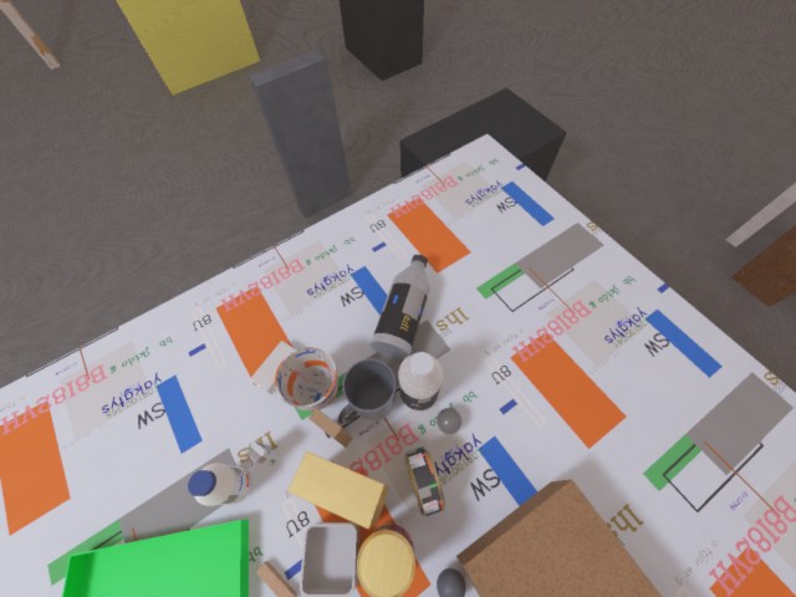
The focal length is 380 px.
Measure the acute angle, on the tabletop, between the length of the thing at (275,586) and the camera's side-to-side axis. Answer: 38 deg
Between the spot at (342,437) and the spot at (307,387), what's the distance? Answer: 13.0 cm
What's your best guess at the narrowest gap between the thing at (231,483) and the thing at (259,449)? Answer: 2.6 cm
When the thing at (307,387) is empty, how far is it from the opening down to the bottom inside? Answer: 8.9 cm
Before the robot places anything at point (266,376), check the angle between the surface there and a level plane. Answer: 1 deg
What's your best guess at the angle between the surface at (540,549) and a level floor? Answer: 0 deg
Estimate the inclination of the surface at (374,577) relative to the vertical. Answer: 90 deg
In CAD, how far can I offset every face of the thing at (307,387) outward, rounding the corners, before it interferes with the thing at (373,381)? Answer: 1.0 cm
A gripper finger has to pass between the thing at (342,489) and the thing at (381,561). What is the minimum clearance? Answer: 0.7 cm
